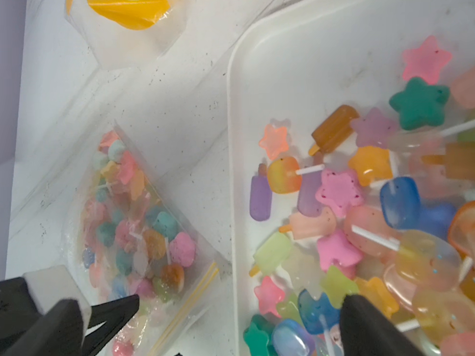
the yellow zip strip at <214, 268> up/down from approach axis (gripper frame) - down 0.11 m
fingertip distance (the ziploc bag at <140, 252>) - 0.21 m
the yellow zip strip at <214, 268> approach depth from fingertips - 0.11 m
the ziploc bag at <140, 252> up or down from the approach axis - down
